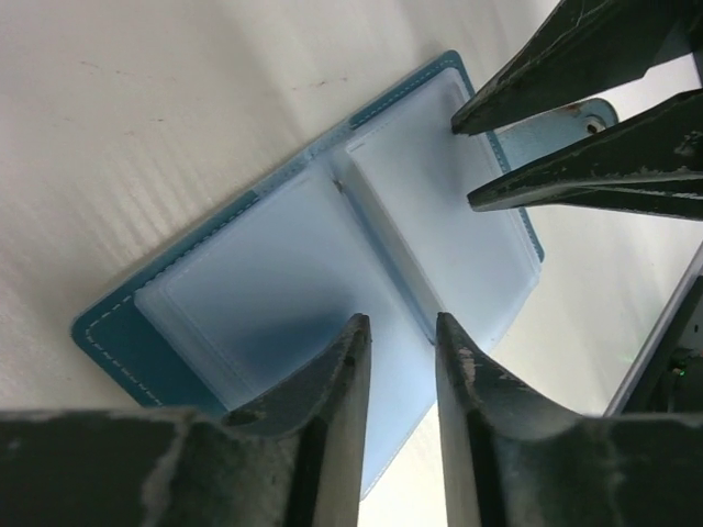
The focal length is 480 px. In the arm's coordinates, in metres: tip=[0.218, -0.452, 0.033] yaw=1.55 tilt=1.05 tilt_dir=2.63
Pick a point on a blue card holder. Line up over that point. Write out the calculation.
Blue card holder: pixel (354, 236)
Going straight down, the gripper lands at: (361, 317)
Offset right in the image: about -0.008 m
Offset up in the image: about 0.028 m
Image right, in the arm's axes = (cos(yaw), sin(yaw)) = (cos(1.55), sin(1.55)) = (0.021, 1.000)
Image up, in the arm's axes = (-sin(yaw), cos(yaw)) = (-1.000, 0.021)
Move = offset right * image right + offset up * image up = -0.008 * (0.021, 1.000) + 0.028 * (-1.000, 0.021) = (-0.028, -0.007) m
Target = tip + move = (0.218, -0.452) + (-0.028, -0.007) = (0.190, -0.459) m
Length of the move = sqrt((-0.028)^2 + (-0.007)^2) = 0.029 m
Lined up before the move (within 0.02 m)? 0.029 >= 0.02, so no
